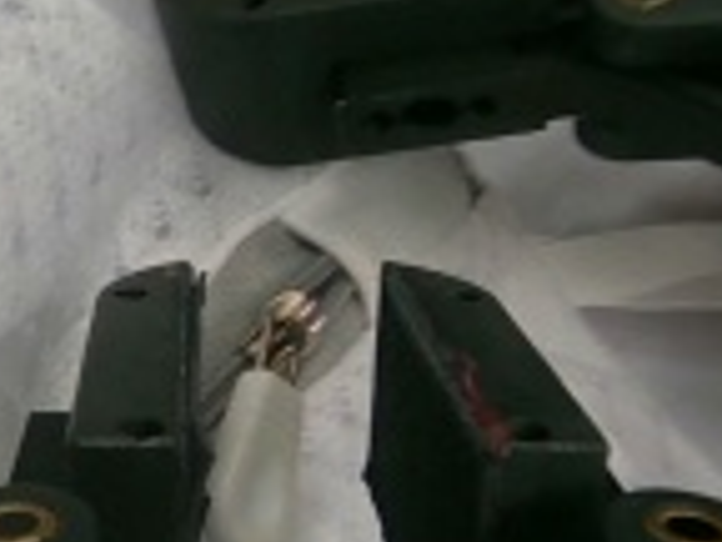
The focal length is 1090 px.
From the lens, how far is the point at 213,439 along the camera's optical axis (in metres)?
0.104

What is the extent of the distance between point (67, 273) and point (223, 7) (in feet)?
0.108

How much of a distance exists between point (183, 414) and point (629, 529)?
0.099 feet

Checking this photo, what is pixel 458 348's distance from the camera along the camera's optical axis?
86 mm

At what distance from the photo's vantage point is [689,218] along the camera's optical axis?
0.156 metres

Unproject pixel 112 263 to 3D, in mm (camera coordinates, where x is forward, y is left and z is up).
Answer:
(111, 26, 1)

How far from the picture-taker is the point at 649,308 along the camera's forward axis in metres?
0.157

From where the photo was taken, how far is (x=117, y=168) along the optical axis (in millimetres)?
123

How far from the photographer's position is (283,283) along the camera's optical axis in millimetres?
117

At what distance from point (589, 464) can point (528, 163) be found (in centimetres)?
9.6

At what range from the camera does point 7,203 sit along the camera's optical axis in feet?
0.370

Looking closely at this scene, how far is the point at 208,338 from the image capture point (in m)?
0.109

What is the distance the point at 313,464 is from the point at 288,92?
41 mm

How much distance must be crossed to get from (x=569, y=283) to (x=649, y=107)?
4.4cm

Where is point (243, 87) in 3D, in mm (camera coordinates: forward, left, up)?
(121, 14, 20)

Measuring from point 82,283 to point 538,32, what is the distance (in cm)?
5.4

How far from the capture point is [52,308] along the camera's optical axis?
0.367 ft

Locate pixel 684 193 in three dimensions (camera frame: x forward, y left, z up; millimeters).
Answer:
(161, -44, 11)
